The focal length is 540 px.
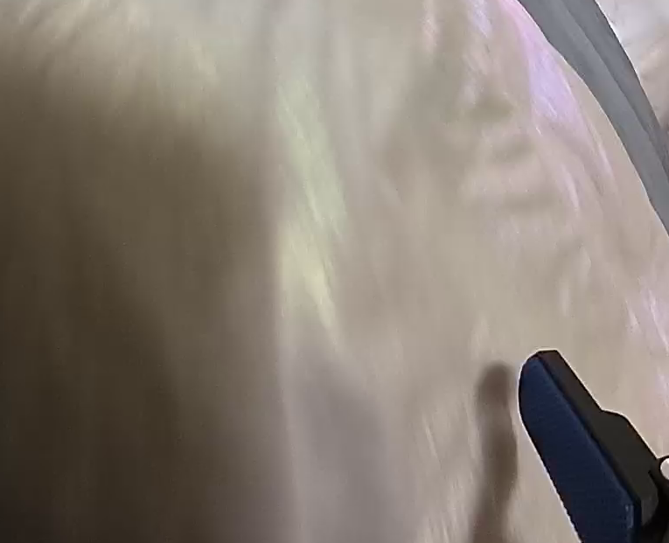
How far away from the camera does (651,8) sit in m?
1.04

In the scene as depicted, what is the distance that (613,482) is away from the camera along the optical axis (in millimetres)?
74

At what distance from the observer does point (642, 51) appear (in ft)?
3.73

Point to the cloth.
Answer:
(233, 187)

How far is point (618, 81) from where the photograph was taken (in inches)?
32.20

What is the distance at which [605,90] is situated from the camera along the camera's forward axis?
670 mm

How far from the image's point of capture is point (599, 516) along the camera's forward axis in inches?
2.96
